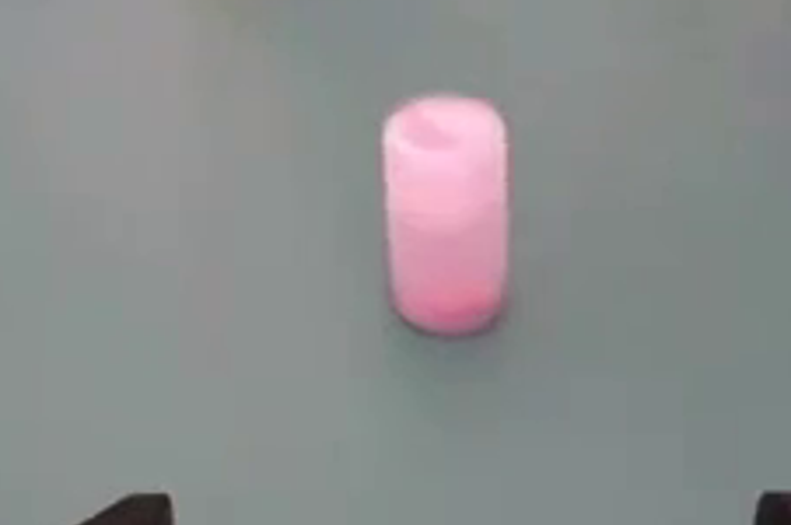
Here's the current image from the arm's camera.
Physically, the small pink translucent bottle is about 6.6cm in length.
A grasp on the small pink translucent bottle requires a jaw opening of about 3.1cm.
